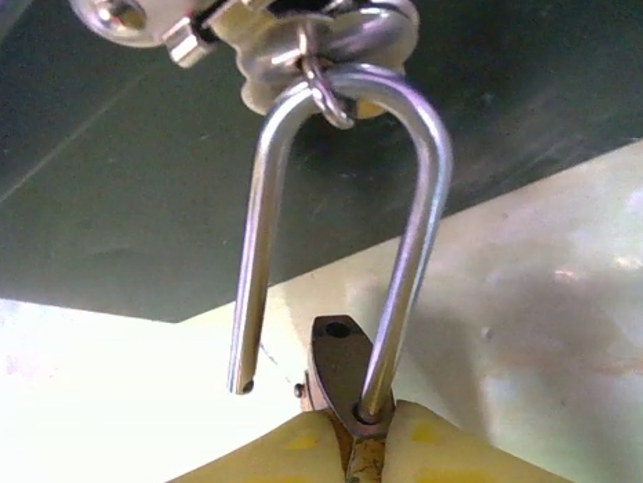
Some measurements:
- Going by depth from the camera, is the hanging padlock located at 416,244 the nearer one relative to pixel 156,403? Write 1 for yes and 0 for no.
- 1
